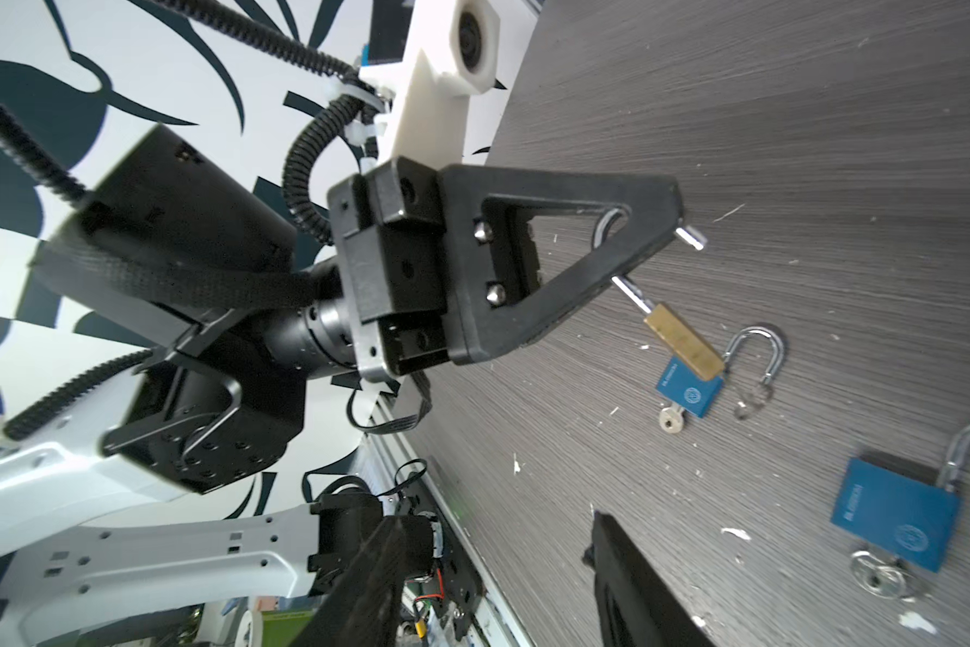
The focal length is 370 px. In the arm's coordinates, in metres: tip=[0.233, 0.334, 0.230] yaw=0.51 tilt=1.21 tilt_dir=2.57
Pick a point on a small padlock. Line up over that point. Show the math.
Small padlock: pixel (898, 512)
Going straight down, the gripper lands at: (778, 535)
Offset right in the picture ≈ 0.056 m
Offset up in the picture ≈ 0.008 m
Picture right, in the arm's axes = (cos(yaw), sin(yaw)) = (cos(0.51), sin(0.51)) = (0.873, 0.488)
Picture up, in the arm's axes = (-sin(yaw), cos(yaw)) = (-0.488, 0.873)
Move = offset right · picture right + offset up · picture up = 0.056 · (0.873, 0.488) + 0.008 · (-0.488, 0.873) = (0.045, 0.034) m
New position = tip + move = (0.233, 0.334) + (0.045, 0.034) = (0.278, 0.368) m
Length of the move = √(0.045² + 0.034²) = 0.056 m
Lined up before moving (within 0.02 m)? 0.056 ≥ 0.02, so no
